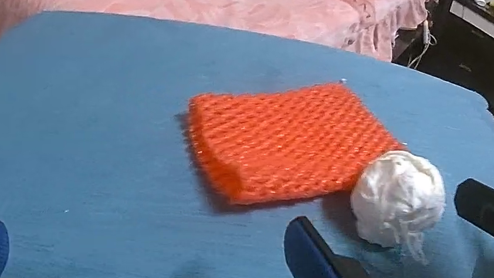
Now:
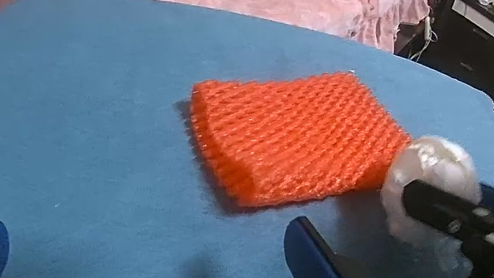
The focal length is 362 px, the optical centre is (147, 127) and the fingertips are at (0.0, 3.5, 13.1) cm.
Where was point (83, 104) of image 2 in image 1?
[82, 119]
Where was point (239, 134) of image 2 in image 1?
[231, 141]
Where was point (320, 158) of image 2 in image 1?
[307, 161]
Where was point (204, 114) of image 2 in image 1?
[200, 124]
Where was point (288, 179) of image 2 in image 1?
[274, 178]
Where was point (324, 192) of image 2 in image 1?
[311, 192]
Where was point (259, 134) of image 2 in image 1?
[250, 141]
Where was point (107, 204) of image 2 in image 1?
[104, 209]
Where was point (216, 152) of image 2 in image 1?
[210, 157]
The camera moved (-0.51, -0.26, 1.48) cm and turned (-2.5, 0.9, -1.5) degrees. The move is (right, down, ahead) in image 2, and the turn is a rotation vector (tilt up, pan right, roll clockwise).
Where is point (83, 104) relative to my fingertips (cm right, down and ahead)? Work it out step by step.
Same point in image 1: (82, 119)
Lens distortion: small
With the camera's turn undone = (82, 119) rotated by (2.5, -0.9, 1.5) degrees = (76, 101)
Shift in x = 76 - 83 = -7 px, too small to triangulate
Depth by eye ≈ 23.7 cm
Right of the camera = (x - centre x) * depth / focal length = (83 - 147) * 23.7 / 362 = -4.2 cm
Down from the camera = (y - centre y) * depth / focal length = (104 - 127) * 23.7 / 362 = -1.5 cm
Offset = (right, down, depth) - fingertips = (-4.2, -1.5, 23.7) - (0.0, 3.5, 13.1) = (-4.2, -5.0, 10.6) cm
Between the fingers? no
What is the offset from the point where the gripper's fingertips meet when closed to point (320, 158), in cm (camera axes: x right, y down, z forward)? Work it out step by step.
Same point in image 1: (307, 161)
Lens distortion: too large to triangulate
Depth by eye ≈ 17.8 cm
Right of the camera ≈ 9.3 cm
Down from the camera ≈ 1.6 cm
Offset = (right, down, depth) - fingertips = (9.3, 1.6, 17.8) - (0.0, 3.5, 13.1) = (9.3, -1.9, 4.7) cm
Between the fingers? no
